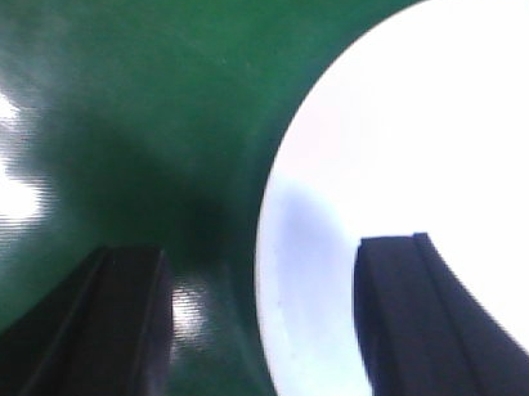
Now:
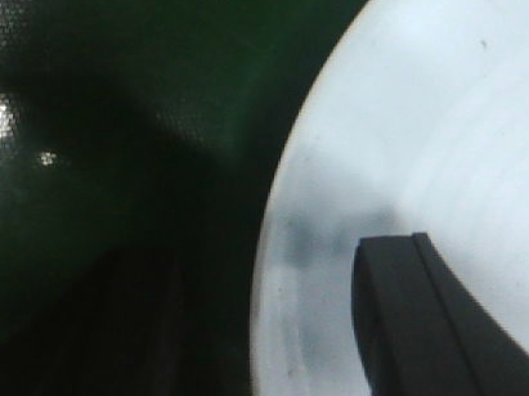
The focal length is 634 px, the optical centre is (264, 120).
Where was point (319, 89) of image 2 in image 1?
[304, 121]
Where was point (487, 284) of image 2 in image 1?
hidden
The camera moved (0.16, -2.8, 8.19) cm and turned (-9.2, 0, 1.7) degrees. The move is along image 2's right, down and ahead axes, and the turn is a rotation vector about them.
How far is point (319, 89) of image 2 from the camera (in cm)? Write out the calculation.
Match in image 1: (304, 121)
Lens distortion: small
With the camera's turn undone = (304, 121) rotated by (9.2, 0, -1.7) degrees = (303, 17)
Parallax in y = 17 - 89 = -72 px
Pixels from centre = 17 - 120 = -103 px
Depth = (focal length * move down - pixels from centre * move ahead) / parallax = (634 * (-2.8) - (-103) * 8.19) / (-72) = (-1775.2 - (-843.57)) / (-72) = -931.63 / (-72) = 12.9 cm
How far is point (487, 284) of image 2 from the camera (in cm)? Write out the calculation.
Match in image 1: hidden, so can't triangulate
Estimated depth: about 15.7 cm
